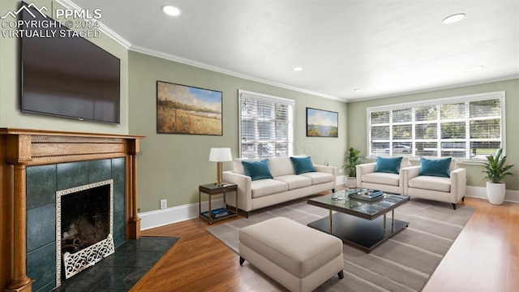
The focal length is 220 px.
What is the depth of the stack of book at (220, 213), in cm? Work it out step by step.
Edges: (211, 215), (228, 211)
Physical size: about 26.3 cm
Size in pixels = sqrt((228 - 211)^2 + (215 - 211)^2) = 17 px
Depth = focal length * physical size / size in pixels = 220 * 26.3 / 17 = 340.4 cm
